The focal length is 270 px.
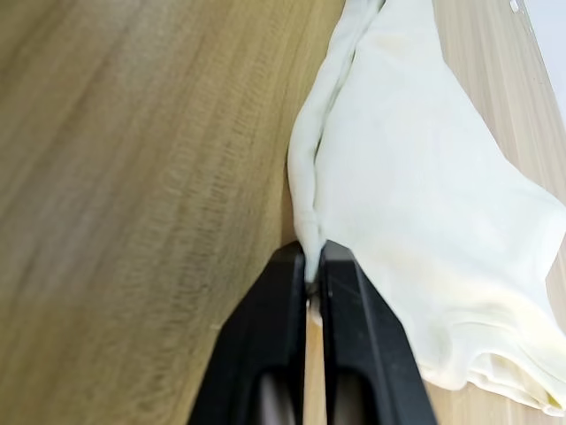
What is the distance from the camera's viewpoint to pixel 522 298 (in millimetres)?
162

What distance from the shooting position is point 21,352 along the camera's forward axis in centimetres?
6.9

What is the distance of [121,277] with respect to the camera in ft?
0.258

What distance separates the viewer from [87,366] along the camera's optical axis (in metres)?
0.075

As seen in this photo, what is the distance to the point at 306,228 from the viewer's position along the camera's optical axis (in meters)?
0.092

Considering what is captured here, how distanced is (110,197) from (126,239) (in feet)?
0.045

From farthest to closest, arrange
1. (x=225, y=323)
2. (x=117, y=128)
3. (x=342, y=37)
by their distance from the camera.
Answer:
1. (x=342, y=37)
2. (x=117, y=128)
3. (x=225, y=323)

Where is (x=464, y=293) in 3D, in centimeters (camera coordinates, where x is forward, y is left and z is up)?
(14.6, -9.6, -3.5)

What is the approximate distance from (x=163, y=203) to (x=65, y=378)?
0.055m

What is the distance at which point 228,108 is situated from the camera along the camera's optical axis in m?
0.107

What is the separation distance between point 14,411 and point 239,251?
7.2 centimetres

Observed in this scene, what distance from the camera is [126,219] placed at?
8.1cm

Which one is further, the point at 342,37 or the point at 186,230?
the point at 342,37

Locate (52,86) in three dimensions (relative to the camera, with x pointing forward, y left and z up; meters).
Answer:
(0.078, 0.069, 0.042)

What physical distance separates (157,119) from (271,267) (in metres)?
0.063

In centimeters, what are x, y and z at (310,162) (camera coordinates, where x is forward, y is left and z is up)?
(11.3, -1.0, 2.8)

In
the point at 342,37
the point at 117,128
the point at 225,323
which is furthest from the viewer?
the point at 342,37

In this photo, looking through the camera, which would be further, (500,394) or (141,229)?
(500,394)

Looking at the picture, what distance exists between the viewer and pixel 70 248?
0.076 metres

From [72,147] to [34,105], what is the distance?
0.049 feet

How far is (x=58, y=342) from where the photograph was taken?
0.240 feet

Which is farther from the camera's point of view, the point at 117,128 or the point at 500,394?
the point at 500,394

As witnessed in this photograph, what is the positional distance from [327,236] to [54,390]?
95mm
